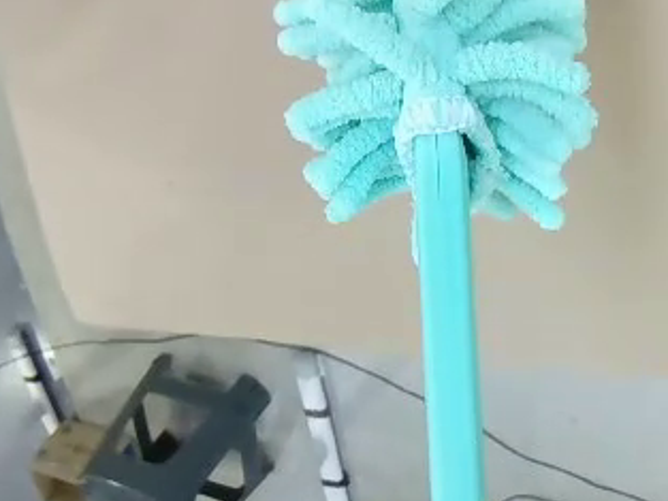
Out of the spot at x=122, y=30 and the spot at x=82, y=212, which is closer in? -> The spot at x=122, y=30
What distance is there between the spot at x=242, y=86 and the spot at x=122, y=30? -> Approx. 100 mm
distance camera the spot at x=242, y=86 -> Approx. 502 mm
